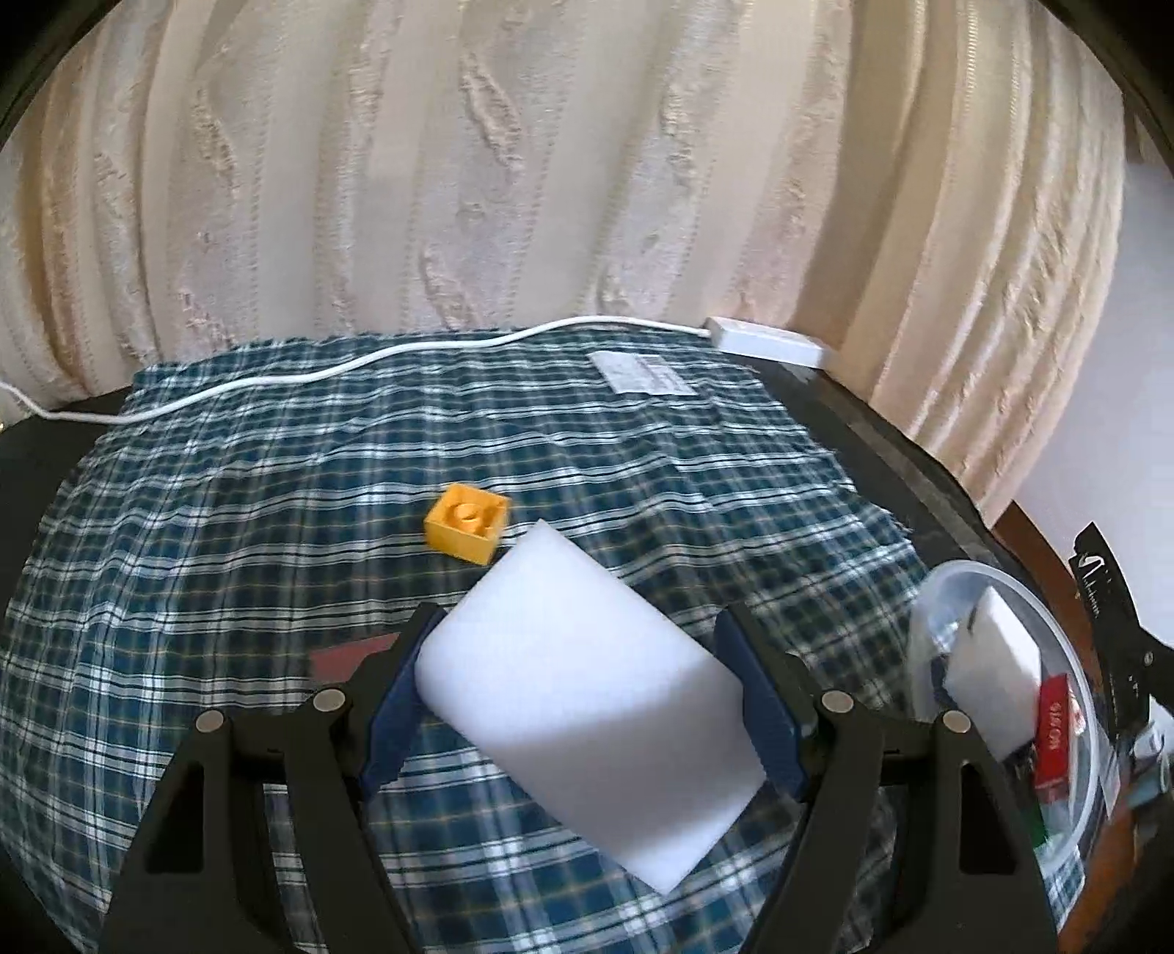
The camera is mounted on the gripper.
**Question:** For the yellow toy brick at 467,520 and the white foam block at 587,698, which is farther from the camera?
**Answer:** The yellow toy brick

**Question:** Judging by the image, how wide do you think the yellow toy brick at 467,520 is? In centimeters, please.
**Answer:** 3.7 centimeters

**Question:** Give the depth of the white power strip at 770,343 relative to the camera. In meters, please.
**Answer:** 0.483 meters

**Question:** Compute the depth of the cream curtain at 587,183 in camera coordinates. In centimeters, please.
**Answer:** 33.0 centimeters

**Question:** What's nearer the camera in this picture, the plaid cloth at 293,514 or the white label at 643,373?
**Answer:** The plaid cloth

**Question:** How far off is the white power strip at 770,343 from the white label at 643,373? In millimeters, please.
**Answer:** 201 millimeters

